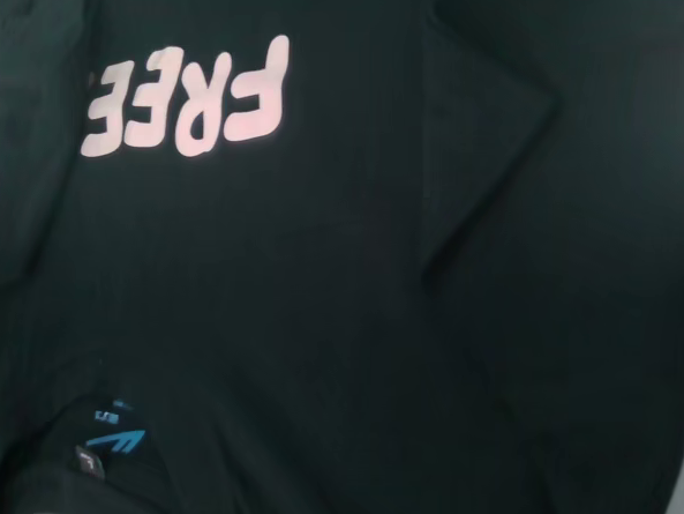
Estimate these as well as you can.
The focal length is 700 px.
Prompt: Which one is closer up, the point at (x=204, y=180) or the shirt near (x=383, y=267)?
Response: The shirt near (x=383, y=267) is closer to the camera.

Prompt: I'd like the distance from the camera to the point at (x=508, y=56). Report lengths in meters. A rough figure will do.
Response: Close to 0.24 m.

Prompt: What is the distance between the camera and the lettering near (x=186, y=99) in meters? A rough figure will do.
Response: About 0.35 m from the camera.

Prompt: Between the point at (x=643, y=248) and the point at (x=150, y=135), which is nearer the lens?
Response: The point at (x=643, y=248) sits closer.

Prompt: I need to know which is nearer the camera, the point at (x=600, y=172) or the point at (x=267, y=225).
Response: That would be the point at (x=600, y=172).

